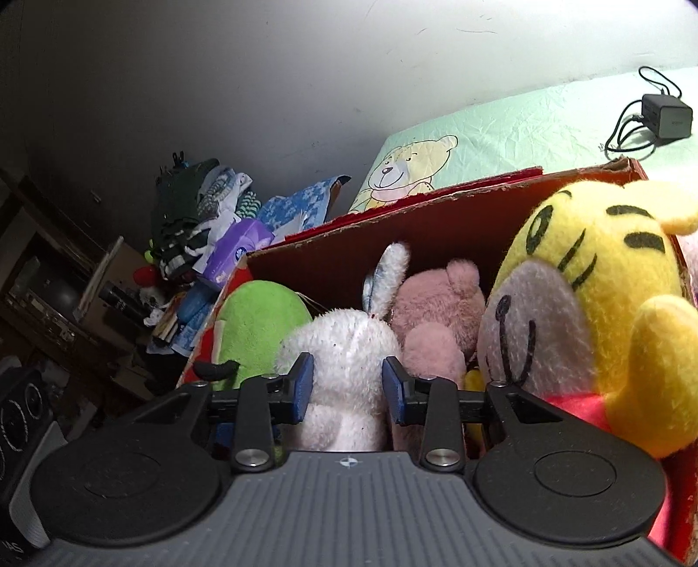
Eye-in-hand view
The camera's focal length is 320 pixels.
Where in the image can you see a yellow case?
not in view
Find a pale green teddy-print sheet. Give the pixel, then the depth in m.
x=502, y=135, 0.39 metres
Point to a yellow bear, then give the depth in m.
x=602, y=305, 0.07 metres
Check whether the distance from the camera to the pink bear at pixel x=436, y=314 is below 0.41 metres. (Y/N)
Y
